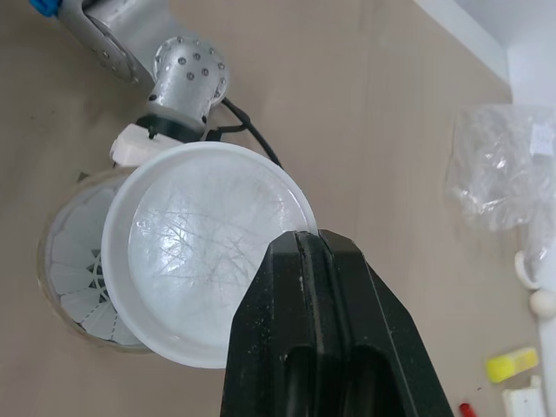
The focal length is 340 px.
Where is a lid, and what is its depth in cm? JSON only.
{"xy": [203, 256], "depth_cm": 10.8}
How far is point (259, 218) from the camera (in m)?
0.11
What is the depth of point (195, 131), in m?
0.23
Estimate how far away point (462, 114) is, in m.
0.57
